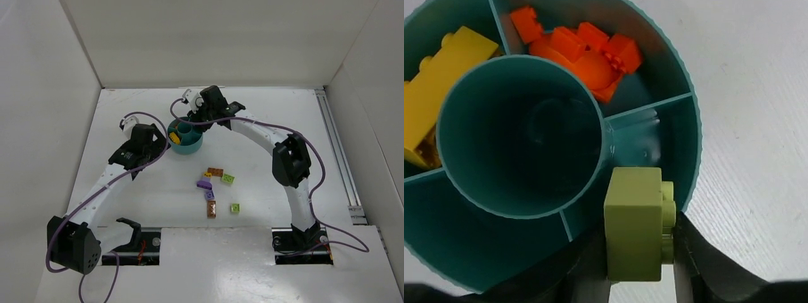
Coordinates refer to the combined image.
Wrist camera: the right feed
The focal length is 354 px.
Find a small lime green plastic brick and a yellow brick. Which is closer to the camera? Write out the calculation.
Small lime green plastic brick: at (634, 221), depth ≈ 12.3 cm
Yellow brick: at (426, 92), depth ≈ 15.1 cm
Depths: 12.3 < 15.1
Closer: small lime green plastic brick
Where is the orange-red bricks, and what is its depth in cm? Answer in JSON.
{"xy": [583, 47], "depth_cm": 18.1}
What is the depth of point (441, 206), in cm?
18.2
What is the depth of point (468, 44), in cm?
16.3
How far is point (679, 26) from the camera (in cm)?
25.3
